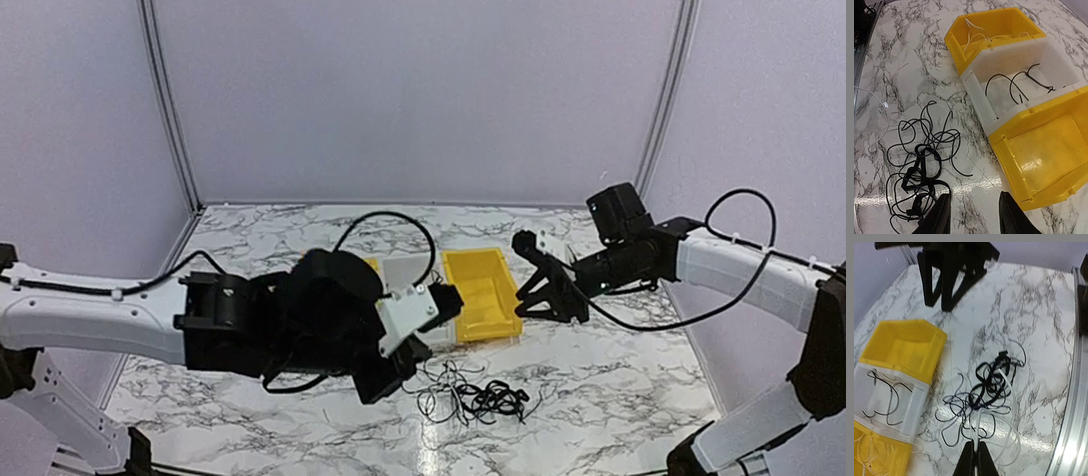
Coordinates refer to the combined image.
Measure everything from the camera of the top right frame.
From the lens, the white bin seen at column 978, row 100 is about 10.3 inches away.
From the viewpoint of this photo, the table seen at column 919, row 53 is 14.4 inches away.
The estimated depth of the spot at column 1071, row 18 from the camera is 17.3 inches.
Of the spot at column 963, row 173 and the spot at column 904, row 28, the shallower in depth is the spot at column 963, row 173.
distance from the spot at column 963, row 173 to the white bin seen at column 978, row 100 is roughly 4.6 inches
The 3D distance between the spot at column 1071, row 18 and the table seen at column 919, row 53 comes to 20.1 inches.
